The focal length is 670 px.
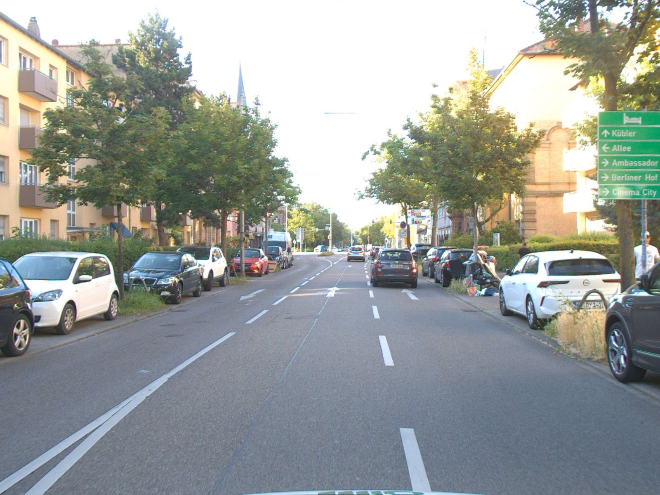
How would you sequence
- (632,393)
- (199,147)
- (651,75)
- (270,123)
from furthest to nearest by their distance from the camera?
(270,123) → (199,147) → (651,75) → (632,393)

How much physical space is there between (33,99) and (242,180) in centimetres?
1498

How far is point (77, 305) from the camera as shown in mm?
12950

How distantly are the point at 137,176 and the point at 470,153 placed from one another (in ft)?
37.1

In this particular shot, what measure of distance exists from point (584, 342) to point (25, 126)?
109 ft

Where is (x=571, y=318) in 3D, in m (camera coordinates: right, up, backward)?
(3.86, -1.08, -10.65)

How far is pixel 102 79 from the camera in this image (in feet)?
56.2

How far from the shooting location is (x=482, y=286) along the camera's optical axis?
73.1 ft

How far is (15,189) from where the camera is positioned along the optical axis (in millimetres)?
33362

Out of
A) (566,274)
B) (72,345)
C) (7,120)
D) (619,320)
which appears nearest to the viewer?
(619,320)

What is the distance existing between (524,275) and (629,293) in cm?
592

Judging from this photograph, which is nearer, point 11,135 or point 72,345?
point 72,345

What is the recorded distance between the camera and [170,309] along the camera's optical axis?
17915 millimetres

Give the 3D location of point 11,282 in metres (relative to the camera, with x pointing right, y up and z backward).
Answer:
(-4.78, -0.50, -10.03)

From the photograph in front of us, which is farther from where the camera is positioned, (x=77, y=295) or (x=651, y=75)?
(x=77, y=295)

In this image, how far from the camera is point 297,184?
144 feet

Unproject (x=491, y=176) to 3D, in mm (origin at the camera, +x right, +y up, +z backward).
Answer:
(6113, 2547, -25072)

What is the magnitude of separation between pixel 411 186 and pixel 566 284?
39285 millimetres

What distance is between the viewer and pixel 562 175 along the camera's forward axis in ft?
166

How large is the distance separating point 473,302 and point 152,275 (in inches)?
367

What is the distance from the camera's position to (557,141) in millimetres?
51004

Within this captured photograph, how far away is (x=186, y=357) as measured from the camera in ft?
31.3

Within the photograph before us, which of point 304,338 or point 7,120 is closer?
point 304,338
